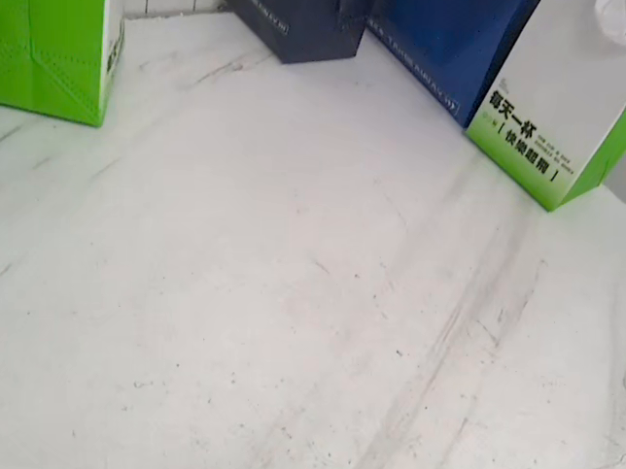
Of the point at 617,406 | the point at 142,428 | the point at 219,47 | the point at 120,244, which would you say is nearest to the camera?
the point at 142,428

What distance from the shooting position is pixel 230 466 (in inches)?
13.83

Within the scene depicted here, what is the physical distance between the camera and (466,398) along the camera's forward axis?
0.44 metres

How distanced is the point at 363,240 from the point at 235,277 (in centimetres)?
11.8

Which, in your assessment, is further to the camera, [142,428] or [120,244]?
[120,244]

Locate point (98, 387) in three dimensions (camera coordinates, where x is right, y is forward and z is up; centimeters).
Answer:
(-11.9, 35.9, -8.2)

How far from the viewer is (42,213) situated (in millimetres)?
437

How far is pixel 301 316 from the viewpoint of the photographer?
1.460 feet

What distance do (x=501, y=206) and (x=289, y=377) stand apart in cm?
30.6

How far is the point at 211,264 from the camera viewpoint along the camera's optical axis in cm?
45.2

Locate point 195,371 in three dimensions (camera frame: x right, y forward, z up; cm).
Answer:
(-6.9, 38.7, -7.9)

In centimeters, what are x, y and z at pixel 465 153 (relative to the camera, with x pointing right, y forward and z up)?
(15.3, 66.2, 7.1)

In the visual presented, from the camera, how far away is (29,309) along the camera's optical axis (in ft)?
1.25

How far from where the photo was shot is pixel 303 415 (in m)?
0.39

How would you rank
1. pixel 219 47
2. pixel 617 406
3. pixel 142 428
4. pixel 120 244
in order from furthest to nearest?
pixel 219 47
pixel 617 406
pixel 120 244
pixel 142 428

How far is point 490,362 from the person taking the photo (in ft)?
1.54

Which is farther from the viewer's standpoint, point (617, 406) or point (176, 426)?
point (617, 406)

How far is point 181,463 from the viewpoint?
34.4cm

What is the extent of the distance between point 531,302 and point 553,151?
154 millimetres

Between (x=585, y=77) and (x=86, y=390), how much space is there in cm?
47.1

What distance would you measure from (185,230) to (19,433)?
17.9cm

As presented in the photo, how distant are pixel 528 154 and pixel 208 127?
0.30 m
